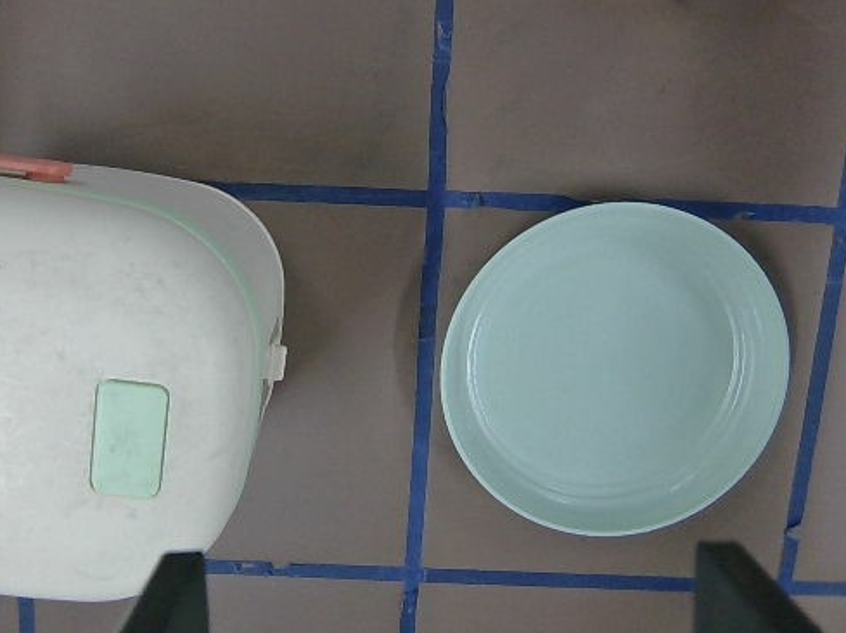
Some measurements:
how wide the pale green button at pixel 130,410 is, in metres? Reply in plain English.
The span of the pale green button at pixel 130,410 from edge to edge is 0.025 metres.
